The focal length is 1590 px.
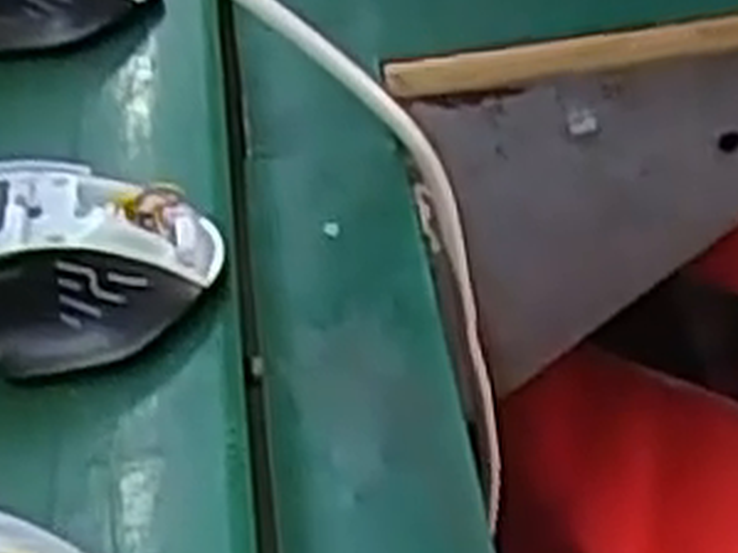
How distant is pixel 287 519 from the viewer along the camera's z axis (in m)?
0.397

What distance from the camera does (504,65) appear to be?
0.562m

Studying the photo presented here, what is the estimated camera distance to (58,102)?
2.031 ft

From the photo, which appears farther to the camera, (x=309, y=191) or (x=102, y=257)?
(x=309, y=191)

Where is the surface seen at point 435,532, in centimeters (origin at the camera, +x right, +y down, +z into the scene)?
(1.6, 6.1, 38.5)

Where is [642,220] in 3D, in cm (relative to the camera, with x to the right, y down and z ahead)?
(10.8, -2.2, 62.6)

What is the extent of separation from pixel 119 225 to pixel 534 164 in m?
0.194

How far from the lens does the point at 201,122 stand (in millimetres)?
583

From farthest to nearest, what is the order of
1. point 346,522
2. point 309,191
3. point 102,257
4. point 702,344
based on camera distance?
point 702,344 → point 309,191 → point 102,257 → point 346,522

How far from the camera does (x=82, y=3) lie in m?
0.602

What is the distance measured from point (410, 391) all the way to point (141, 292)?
0.089 metres

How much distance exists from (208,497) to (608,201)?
254 millimetres

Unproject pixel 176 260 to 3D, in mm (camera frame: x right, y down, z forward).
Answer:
(-56, -5, 468)

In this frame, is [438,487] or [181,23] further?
[181,23]

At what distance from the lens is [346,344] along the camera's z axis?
446 millimetres

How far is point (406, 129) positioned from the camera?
518 mm

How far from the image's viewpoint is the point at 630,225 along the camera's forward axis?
626mm

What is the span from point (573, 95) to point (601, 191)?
5.2 centimetres

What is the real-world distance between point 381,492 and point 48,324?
117 millimetres

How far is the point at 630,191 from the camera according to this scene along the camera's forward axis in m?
0.616

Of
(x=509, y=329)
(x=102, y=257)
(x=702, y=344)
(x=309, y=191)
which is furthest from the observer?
(x=702, y=344)

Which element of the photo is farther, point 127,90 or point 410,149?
point 127,90

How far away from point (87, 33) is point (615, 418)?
1.178 feet
